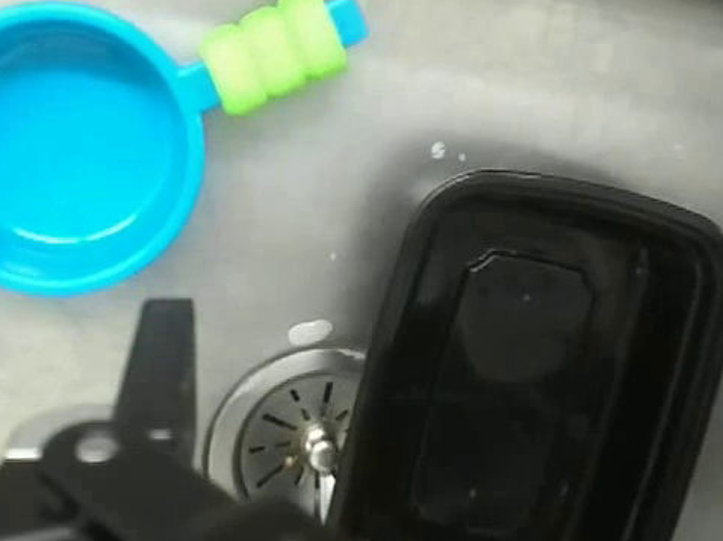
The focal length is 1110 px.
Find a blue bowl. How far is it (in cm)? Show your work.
Pixel: (53, 135)
Edge pixels: (13, 287), (93, 8)
Apparent size = √((93 − 13)² + (287 − 8)²) = 290 px
Physical size ≈ 11.7 cm
Depth = focal length × physical size / apparent size = 1110 × 11.7 / 290 = 44.8 cm
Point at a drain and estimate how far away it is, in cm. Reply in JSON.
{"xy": [276, 440], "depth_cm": 52.5}
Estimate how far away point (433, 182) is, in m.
0.505
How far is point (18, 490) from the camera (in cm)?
11.6
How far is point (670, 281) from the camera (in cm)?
50.8
